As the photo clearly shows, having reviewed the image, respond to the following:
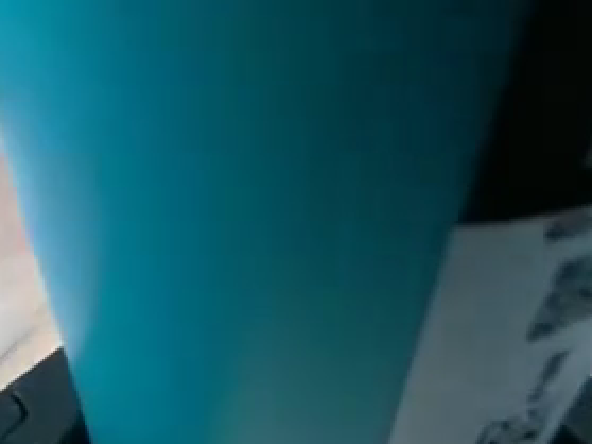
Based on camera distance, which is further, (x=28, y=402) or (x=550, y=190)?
(x=28, y=402)

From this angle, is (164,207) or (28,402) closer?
(164,207)

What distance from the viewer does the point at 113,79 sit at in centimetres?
4.2

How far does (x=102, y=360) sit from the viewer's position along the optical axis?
0.060 m

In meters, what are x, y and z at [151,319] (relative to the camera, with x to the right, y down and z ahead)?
(-0.011, 0.008, 0.053)

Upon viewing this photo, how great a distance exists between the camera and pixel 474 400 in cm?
5.5

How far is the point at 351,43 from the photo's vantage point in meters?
0.039

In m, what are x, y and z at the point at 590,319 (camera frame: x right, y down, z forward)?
(0.022, 0.007, 0.055)

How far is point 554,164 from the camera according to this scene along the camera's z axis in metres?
0.043

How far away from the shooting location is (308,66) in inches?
1.56

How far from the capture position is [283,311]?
0.162ft

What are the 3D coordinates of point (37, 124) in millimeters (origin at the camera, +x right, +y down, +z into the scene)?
(-19, -7, 47)

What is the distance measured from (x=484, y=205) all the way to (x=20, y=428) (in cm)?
4.8

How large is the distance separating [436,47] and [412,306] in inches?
0.71

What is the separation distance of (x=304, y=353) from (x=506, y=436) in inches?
0.82

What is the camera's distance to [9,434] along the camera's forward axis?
0.205 ft

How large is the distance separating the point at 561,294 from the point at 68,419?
1.82 inches

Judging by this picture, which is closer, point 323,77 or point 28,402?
point 323,77

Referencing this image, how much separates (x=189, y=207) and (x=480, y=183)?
19 millimetres

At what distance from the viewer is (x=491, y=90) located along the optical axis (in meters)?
0.040
